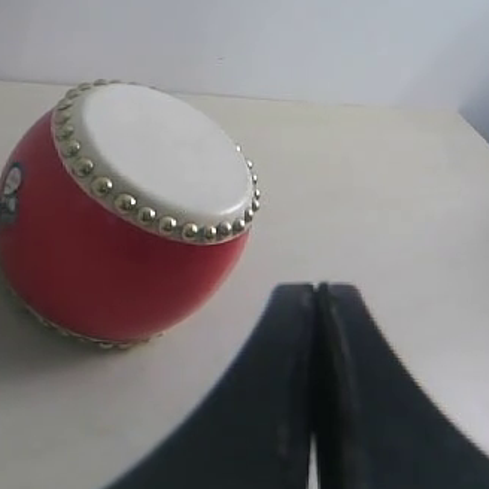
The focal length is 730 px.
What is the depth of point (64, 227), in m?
0.365
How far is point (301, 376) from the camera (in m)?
0.087
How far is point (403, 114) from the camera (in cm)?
101.8
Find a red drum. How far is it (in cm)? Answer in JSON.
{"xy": [127, 203], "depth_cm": 36.3}
